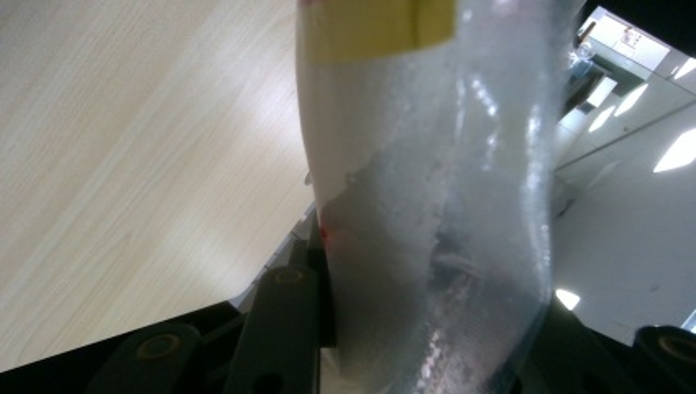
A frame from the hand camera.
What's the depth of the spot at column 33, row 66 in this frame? 15.9 centimetres
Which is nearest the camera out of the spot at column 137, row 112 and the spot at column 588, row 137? The spot at column 137, row 112
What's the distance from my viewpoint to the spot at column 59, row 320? 24.7 centimetres
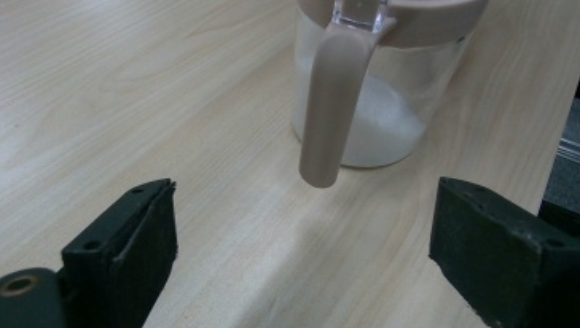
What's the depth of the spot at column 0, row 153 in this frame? 18.9 centimetres
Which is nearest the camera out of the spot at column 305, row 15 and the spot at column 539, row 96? The spot at column 305, row 15
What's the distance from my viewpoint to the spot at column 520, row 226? 7.0 centimetres
